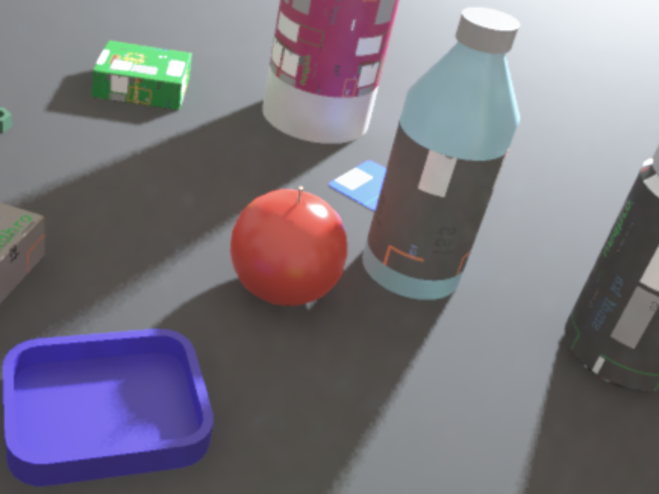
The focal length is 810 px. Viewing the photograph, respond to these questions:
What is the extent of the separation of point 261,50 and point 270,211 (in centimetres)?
35.4

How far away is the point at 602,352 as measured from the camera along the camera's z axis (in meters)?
0.462

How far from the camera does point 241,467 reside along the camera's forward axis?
1.230ft

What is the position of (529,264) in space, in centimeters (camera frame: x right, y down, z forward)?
(13.1, 1.1, 55.3)

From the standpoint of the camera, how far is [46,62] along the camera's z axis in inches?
25.72

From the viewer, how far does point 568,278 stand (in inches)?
21.61

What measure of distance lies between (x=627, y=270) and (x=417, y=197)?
114 millimetres

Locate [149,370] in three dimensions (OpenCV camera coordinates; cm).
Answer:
(-9.1, 6.2, 40.5)

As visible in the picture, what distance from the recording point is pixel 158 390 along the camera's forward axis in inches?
15.61

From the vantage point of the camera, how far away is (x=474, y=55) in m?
0.427

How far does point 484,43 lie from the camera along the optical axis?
0.420m

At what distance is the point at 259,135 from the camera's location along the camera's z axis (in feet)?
2.043
